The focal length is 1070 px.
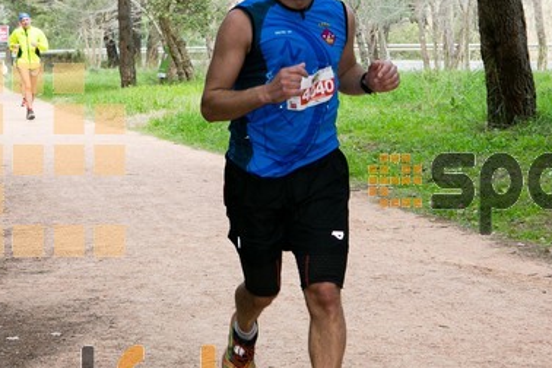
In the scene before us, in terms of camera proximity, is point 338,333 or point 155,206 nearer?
point 338,333

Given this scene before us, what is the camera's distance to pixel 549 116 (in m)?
14.8

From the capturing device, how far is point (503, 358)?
590 centimetres

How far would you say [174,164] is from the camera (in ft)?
50.0

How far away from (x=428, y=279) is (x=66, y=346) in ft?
9.35

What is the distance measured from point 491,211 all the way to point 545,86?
9075mm

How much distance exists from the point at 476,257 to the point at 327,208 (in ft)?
14.2

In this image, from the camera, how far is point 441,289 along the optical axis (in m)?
7.58

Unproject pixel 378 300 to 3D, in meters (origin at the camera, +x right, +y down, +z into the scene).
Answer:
(0.70, 0.79, 7.32)

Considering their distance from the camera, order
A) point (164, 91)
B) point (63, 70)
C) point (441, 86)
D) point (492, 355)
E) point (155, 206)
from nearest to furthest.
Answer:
point (492, 355), point (155, 206), point (441, 86), point (164, 91), point (63, 70)

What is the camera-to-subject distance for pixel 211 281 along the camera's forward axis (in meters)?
7.99

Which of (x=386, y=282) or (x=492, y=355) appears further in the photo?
(x=386, y=282)

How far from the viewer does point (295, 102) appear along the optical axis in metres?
4.55

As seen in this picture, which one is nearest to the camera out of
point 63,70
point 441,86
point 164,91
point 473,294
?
point 473,294

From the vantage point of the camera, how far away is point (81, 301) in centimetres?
750

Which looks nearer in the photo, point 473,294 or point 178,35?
point 473,294

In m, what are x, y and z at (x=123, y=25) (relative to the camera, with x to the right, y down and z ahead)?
(-4.76, -4.94, 33.67)

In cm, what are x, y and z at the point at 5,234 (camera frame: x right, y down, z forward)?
(-256, 48, 1019)

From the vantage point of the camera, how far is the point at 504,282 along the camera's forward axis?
779 centimetres

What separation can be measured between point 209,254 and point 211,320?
2.11m

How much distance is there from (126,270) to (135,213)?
2714mm

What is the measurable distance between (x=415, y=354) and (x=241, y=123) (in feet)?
6.67

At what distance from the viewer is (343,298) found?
24.1 feet
